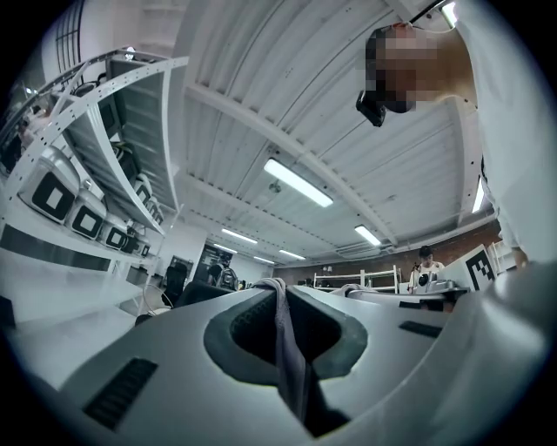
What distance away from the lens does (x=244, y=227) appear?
4326 millimetres

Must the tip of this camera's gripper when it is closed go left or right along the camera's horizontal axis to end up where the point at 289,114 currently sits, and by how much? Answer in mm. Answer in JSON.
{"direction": "right", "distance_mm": 111}

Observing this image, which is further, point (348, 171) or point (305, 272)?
point (305, 272)

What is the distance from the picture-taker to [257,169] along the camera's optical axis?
7.102 ft

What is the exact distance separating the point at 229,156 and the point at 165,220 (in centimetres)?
416.1

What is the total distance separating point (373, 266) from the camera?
139.95 inches

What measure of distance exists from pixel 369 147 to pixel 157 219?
9.726 ft

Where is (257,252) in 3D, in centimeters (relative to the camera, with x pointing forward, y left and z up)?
(474.7, 81.7, -115.7)

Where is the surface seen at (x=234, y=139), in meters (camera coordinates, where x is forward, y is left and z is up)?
(1.719, 0.664, 1.207)

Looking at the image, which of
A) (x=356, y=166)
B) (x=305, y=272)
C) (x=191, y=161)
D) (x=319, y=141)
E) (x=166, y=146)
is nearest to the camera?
(x=166, y=146)

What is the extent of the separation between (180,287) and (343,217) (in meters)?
3.723

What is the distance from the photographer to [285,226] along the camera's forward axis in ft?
11.733

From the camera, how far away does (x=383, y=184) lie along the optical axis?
6.025ft

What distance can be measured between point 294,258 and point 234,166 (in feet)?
12.070

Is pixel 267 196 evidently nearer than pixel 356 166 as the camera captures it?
No

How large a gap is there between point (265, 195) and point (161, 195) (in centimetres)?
160.7

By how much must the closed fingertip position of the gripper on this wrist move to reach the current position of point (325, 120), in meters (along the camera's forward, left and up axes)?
(1.174, -0.531, 1.237)

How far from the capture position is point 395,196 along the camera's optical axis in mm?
1969

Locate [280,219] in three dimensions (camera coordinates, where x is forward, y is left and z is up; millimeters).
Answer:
(3500, -37, 27)

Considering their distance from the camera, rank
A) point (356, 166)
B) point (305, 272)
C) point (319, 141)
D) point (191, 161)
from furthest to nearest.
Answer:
1. point (305, 272)
2. point (191, 161)
3. point (356, 166)
4. point (319, 141)

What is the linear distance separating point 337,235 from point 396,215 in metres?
1.674

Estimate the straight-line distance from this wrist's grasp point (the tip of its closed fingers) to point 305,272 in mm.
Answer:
4906

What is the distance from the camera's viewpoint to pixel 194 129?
157.8 cm

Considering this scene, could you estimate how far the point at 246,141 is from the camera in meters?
1.722

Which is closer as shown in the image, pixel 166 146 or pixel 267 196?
pixel 166 146

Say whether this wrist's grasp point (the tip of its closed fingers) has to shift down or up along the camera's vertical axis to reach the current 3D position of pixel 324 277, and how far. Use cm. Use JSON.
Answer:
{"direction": "down", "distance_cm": 190.9}

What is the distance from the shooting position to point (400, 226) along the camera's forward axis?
8.847 feet
